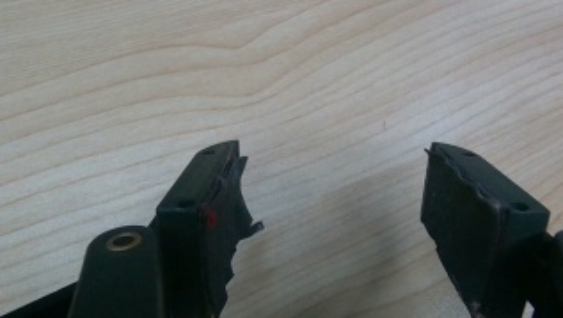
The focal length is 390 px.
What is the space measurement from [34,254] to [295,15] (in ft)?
0.428

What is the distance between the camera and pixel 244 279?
0.366 ft

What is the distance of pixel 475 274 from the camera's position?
7.5 centimetres

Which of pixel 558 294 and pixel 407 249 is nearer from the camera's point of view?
pixel 558 294

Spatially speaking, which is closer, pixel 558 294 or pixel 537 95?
pixel 558 294

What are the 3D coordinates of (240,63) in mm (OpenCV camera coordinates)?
(-16, -38, 153)

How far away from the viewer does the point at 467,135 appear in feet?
0.440

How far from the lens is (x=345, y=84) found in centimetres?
14.7

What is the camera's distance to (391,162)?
0.425ft

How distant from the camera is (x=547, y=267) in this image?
6.4cm

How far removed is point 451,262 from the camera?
0.278ft

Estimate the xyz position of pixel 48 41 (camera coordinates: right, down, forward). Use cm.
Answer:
(-9.5, -4.8, 16.0)

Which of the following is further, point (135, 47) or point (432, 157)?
point (135, 47)

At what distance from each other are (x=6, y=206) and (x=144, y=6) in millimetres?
98

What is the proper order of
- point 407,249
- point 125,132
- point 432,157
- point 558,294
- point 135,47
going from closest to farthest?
point 558,294, point 432,157, point 407,249, point 125,132, point 135,47

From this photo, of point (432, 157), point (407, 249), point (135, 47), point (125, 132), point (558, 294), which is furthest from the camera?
point (135, 47)

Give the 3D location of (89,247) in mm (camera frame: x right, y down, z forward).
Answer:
(-33, 15, 67)

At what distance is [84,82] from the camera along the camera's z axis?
0.149m

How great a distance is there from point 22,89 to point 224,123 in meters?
0.079

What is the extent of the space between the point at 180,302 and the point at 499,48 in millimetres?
154

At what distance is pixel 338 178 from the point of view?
127mm

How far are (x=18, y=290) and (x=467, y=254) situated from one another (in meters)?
0.120

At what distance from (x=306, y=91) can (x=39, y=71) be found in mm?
104
